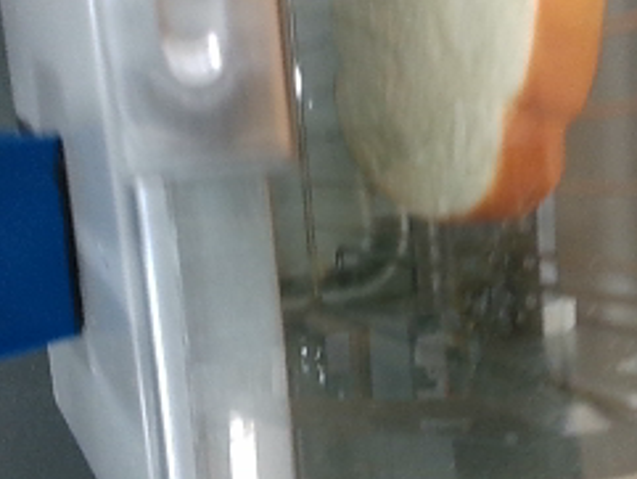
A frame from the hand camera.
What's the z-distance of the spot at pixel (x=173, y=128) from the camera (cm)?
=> 9.4 centimetres
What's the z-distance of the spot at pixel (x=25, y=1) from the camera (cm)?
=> 22.0 centimetres
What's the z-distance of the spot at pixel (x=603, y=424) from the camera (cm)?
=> 19.3 centimetres
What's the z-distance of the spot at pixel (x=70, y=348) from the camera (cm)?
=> 23.6 centimetres
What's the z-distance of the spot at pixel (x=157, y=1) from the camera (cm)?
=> 9.0 centimetres
